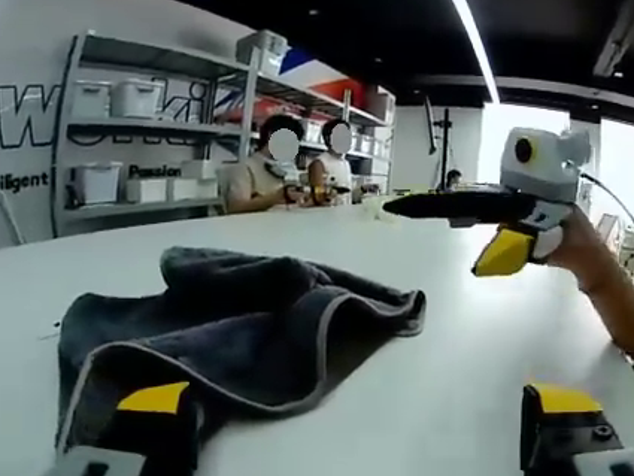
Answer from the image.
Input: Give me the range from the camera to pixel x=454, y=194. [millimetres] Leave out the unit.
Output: 283
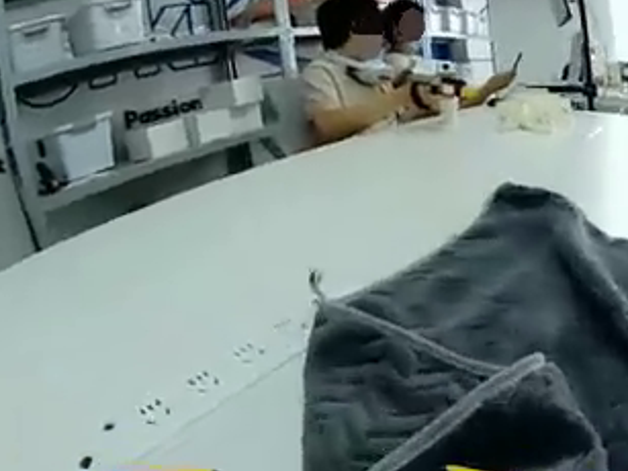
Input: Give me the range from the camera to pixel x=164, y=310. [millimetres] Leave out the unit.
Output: 403
